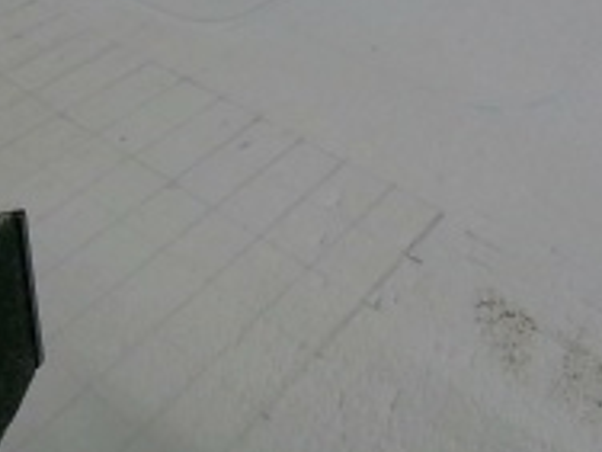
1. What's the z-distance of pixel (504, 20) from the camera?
In camera coordinates, pixel (504, 20) has a depth of 32.7 cm.
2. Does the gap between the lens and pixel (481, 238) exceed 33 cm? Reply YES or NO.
NO
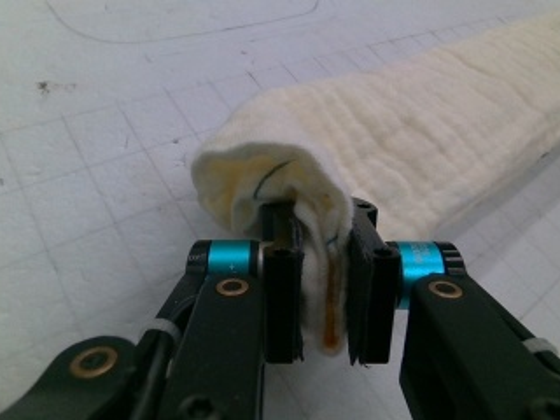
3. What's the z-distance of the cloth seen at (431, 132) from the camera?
In camera coordinates, the cloth seen at (431, 132) has a depth of 13.0 cm.
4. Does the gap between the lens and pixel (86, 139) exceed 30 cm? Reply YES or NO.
NO
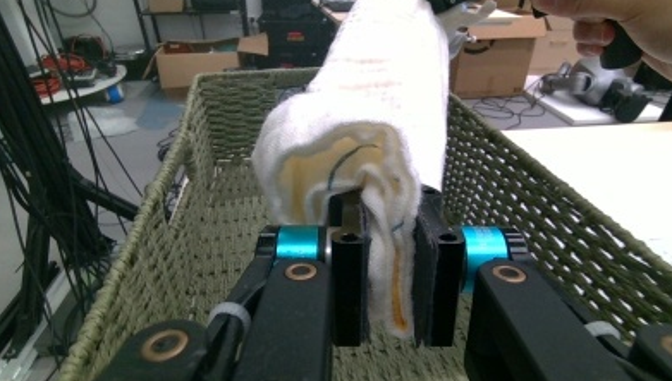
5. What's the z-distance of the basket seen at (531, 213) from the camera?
In camera coordinates, the basket seen at (531, 213) has a depth of 25.7 cm.
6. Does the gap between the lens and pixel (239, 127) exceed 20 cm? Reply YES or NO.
YES
